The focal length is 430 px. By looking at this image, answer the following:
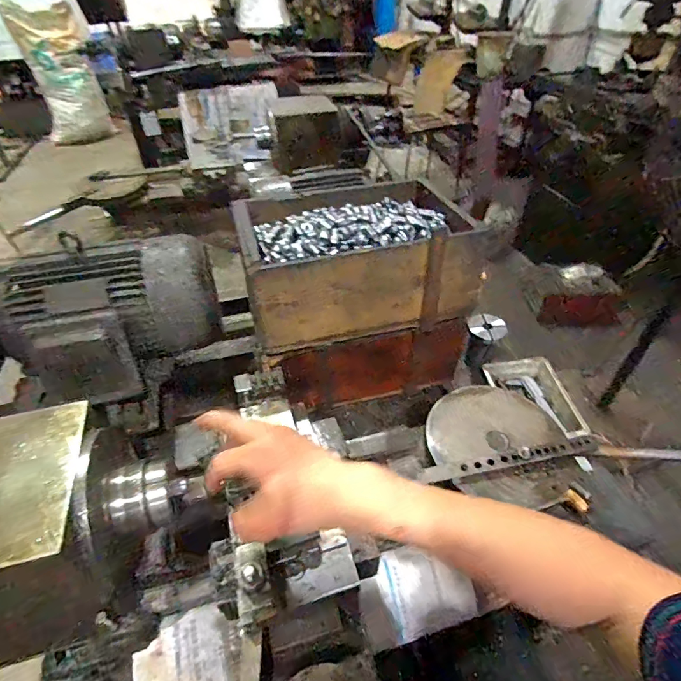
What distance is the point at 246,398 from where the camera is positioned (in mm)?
595

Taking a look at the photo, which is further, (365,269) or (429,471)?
(365,269)

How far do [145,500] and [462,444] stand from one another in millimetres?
391

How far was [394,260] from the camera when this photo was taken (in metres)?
0.620

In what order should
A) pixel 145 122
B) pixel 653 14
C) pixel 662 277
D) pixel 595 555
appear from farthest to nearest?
pixel 145 122, pixel 653 14, pixel 662 277, pixel 595 555

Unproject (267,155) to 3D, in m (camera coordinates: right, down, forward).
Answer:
(-0.211, -0.535, 1.229)

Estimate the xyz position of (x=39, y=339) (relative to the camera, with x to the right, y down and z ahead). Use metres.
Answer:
(-0.424, -0.002, 0.598)

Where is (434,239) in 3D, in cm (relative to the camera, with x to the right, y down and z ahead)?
(13.4, -14.3, 60.6)

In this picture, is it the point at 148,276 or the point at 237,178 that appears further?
the point at 237,178

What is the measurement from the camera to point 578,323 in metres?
1.781

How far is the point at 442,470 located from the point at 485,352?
351 millimetres

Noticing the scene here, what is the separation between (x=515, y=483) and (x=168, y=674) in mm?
472

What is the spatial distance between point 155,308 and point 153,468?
0.296m

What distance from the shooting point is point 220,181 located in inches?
44.54

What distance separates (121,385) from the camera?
0.639m

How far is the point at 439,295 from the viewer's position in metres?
0.672

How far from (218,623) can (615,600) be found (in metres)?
0.441

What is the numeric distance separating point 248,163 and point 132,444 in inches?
34.40

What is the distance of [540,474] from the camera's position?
0.542 m

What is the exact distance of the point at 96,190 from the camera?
1163 millimetres

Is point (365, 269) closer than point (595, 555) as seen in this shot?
No

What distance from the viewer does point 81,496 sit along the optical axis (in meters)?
0.367

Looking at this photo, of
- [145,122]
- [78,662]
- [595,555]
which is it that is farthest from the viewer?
[145,122]
